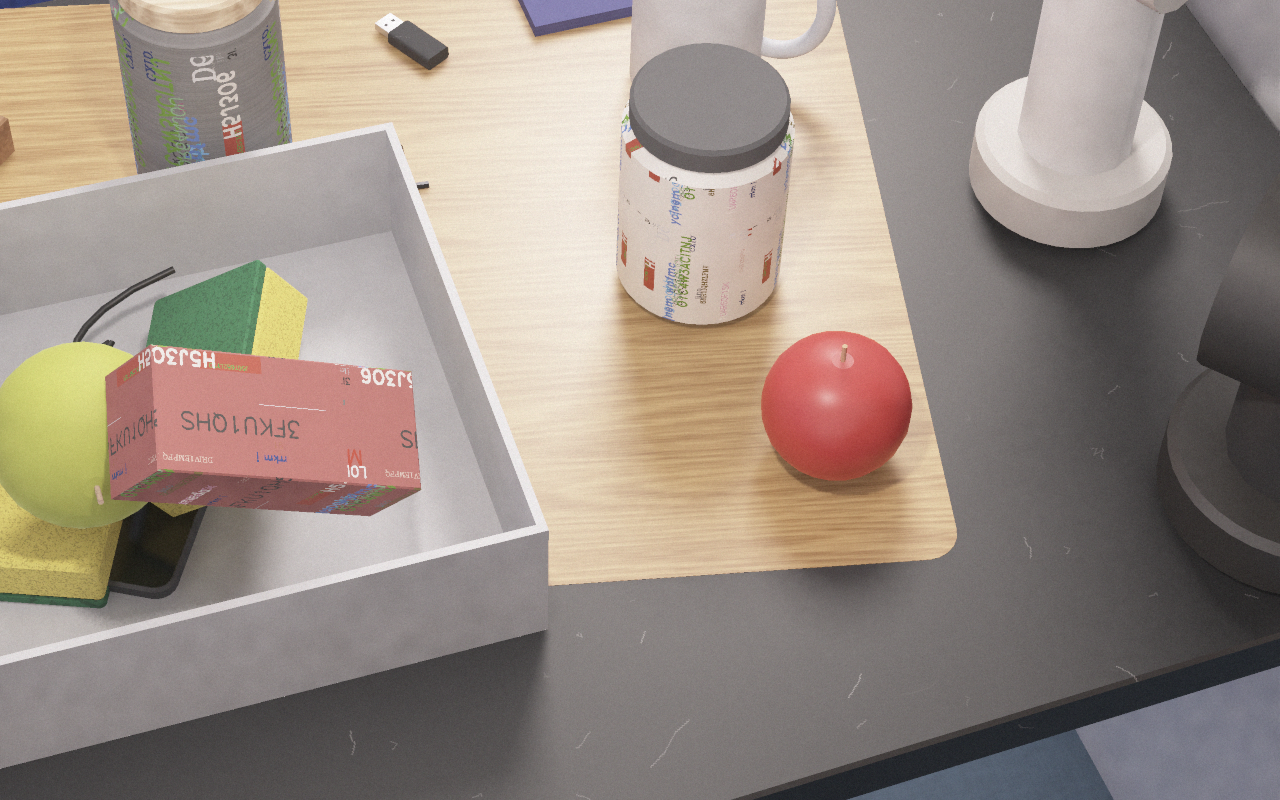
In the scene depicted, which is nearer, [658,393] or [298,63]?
[658,393]

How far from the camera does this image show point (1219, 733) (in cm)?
169.3

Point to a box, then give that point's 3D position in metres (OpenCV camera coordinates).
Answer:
(260, 432), at (-0.159, 0.014, 1.101)

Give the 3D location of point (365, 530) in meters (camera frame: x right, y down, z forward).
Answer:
(-0.127, 0.060, 1.221)

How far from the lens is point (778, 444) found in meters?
1.23

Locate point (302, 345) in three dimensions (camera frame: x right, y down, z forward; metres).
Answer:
(-0.165, -0.027, 1.292)

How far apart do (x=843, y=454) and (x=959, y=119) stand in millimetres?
276

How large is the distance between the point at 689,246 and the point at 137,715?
0.34 meters

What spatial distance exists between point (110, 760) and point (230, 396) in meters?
0.17

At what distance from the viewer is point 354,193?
131.3cm

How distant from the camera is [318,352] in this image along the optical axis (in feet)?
4.23

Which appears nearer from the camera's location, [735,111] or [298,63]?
[735,111]

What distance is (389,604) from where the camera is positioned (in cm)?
113.9

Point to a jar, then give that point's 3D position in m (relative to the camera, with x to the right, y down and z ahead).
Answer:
[704,183], at (0.030, -0.101, 1.230)

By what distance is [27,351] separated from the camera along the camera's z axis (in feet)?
4.21

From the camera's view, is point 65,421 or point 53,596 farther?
point 53,596

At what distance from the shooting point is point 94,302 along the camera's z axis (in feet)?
4.28

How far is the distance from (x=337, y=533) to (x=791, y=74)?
1.271 ft

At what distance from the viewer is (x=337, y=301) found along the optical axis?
1.31 metres
